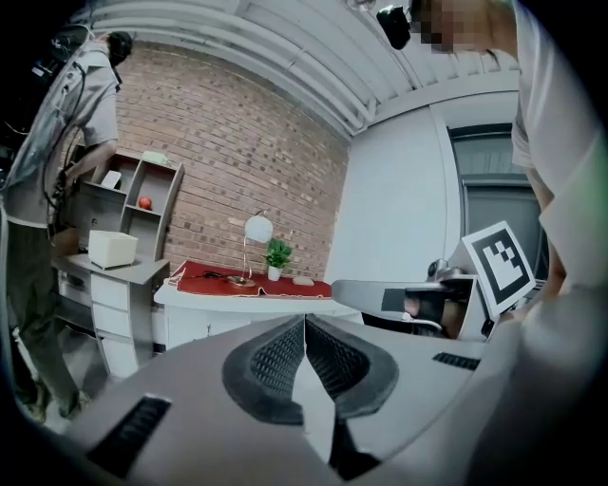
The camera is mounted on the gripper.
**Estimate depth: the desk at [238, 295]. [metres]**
Around 0.544 m

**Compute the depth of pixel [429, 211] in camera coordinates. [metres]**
Around 0.855 m

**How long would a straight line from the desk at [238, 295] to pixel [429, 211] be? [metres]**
Around 1.331 m

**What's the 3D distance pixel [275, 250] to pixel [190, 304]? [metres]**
Around 0.713 m

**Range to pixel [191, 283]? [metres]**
Around 0.491 m

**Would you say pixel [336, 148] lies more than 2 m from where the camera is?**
No

